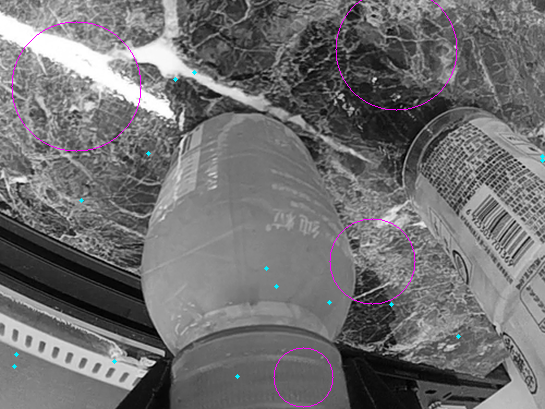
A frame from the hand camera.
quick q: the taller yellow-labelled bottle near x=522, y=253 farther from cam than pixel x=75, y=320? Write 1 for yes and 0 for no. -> 0
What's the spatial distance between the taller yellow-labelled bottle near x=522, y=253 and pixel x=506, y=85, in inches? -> approx. 4.1 inches
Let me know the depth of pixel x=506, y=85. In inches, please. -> approx. 6.1 inches
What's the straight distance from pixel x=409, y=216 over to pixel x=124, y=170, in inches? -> approx. 5.7 inches
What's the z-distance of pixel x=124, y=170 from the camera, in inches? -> approx. 6.2 inches
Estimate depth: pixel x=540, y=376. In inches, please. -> approx. 3.2 inches
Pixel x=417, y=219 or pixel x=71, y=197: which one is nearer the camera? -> pixel x=71, y=197
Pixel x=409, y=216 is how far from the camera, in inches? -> approx. 7.6 inches
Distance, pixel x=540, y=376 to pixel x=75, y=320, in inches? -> approx. 9.4 inches
